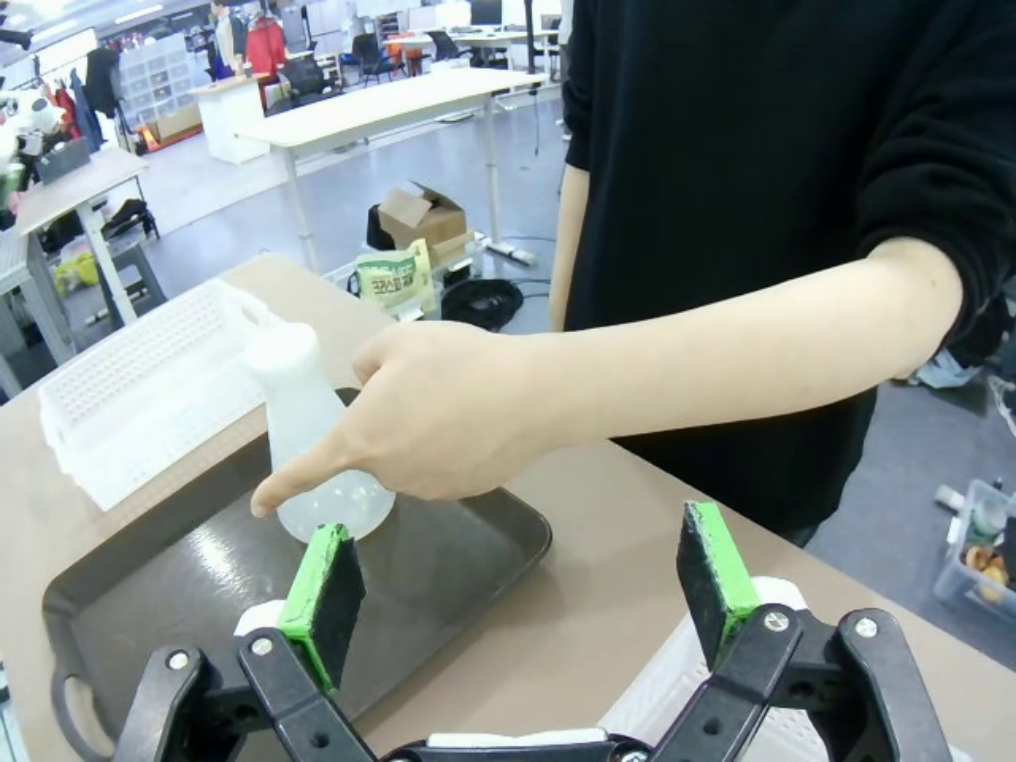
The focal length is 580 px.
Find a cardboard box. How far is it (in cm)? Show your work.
Location: (429, 215)
Edges: (382, 225), (457, 206)
Apparent size = √((457 − 382)² + (225 − 206)²) = 77 px
True size ≈ 32.4 cm
Depth = focal length × true size ÷ apparent size = 580 × 32.4 ÷ 77 = 244.1 cm
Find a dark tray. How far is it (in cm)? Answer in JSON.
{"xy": [175, 580], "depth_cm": 41.8}
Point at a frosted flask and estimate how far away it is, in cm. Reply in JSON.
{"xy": [305, 408], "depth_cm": 37.7}
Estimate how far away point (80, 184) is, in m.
1.730
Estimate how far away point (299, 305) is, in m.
0.754
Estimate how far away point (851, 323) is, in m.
0.250
